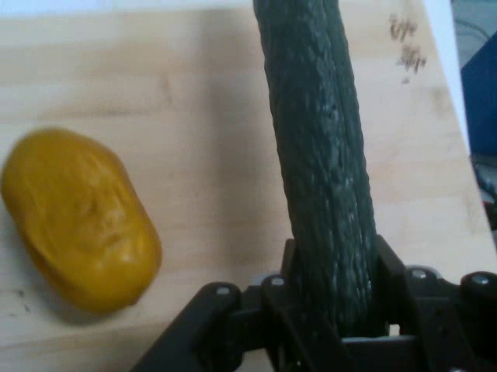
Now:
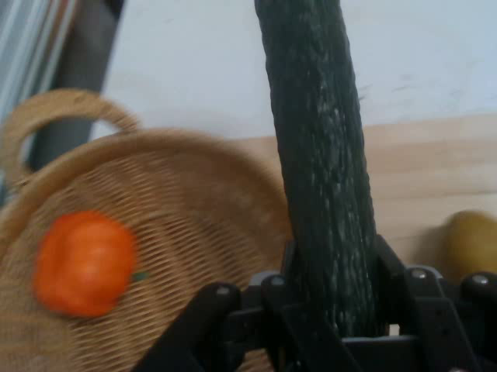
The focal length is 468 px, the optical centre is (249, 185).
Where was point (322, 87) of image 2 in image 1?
moved
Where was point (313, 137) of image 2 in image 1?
moved
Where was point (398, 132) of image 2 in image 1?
[7, 35]
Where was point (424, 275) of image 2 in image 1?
on the gripper
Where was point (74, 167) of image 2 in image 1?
out of view
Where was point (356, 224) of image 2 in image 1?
moved
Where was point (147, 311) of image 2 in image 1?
out of view
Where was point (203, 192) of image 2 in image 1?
out of view
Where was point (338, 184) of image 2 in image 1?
moved
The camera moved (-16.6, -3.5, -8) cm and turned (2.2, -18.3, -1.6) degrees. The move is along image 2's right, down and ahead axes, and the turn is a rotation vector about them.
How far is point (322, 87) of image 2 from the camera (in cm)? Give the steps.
In image 1: it moved, so can't triangulate
Depth by eye ≈ 15.3 cm
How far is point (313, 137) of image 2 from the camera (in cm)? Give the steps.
In image 1: it moved, so can't triangulate
Depth by eye ≈ 15.2 cm
